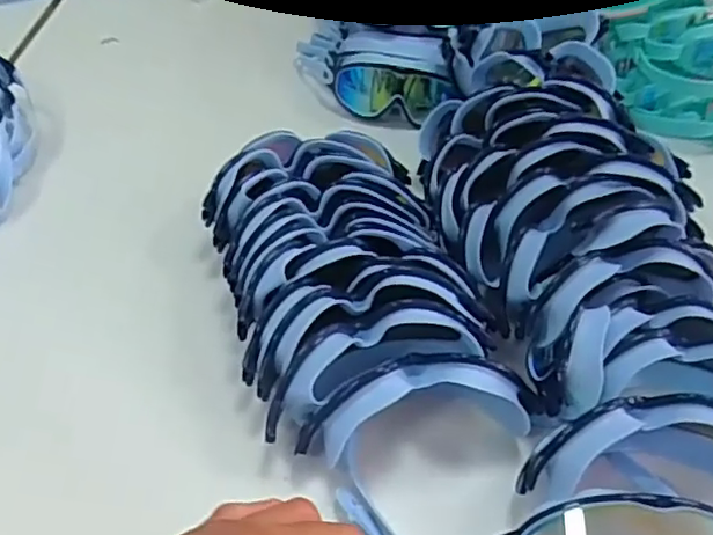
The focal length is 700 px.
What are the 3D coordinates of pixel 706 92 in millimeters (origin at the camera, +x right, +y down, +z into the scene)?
(366, -183, 729)

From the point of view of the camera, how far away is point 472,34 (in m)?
0.60

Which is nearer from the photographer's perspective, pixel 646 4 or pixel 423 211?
pixel 423 211

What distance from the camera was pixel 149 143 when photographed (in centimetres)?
68.7

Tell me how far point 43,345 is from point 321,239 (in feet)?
0.66

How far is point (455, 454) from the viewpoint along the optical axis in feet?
1.40

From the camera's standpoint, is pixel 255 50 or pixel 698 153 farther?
pixel 255 50

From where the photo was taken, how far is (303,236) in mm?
484

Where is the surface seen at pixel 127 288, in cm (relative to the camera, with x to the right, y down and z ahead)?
(-17.1, 1.6, 52.3)

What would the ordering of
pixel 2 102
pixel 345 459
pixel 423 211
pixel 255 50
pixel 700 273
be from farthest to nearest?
pixel 255 50, pixel 2 102, pixel 423 211, pixel 700 273, pixel 345 459

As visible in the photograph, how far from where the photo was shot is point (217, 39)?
84.7 cm

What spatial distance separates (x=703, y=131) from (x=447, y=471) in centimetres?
50.6

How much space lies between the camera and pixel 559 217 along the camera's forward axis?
0.48 metres

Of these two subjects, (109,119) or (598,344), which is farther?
(109,119)

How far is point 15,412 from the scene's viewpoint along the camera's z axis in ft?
1.44

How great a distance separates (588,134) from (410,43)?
0.29 metres

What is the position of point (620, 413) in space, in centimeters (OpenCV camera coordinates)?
(14.7, 8.2, 38.9)

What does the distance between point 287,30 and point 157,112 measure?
223mm

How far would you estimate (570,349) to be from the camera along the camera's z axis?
0.42 m

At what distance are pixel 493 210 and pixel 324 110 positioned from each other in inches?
12.57

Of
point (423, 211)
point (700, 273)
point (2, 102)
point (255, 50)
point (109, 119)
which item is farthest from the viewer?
point (255, 50)

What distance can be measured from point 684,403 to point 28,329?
423 mm

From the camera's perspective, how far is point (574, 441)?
0.39 m
